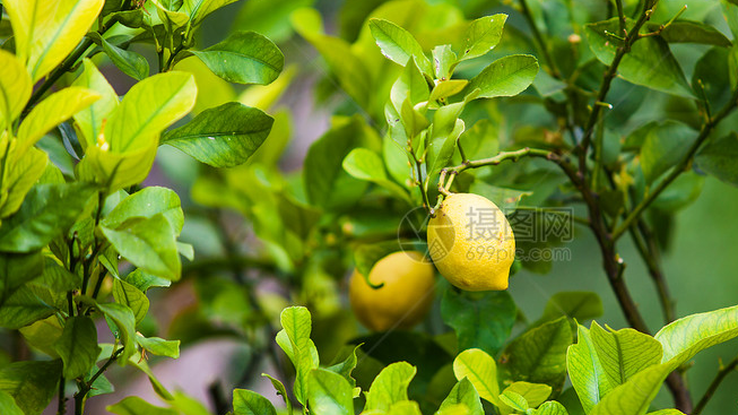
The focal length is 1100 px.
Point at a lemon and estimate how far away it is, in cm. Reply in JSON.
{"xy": [471, 242], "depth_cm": 84.8}
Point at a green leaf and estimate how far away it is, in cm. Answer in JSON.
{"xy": [713, 329], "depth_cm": 78.6}
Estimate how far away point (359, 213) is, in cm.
119.3
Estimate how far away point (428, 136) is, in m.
0.823
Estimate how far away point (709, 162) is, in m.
0.976
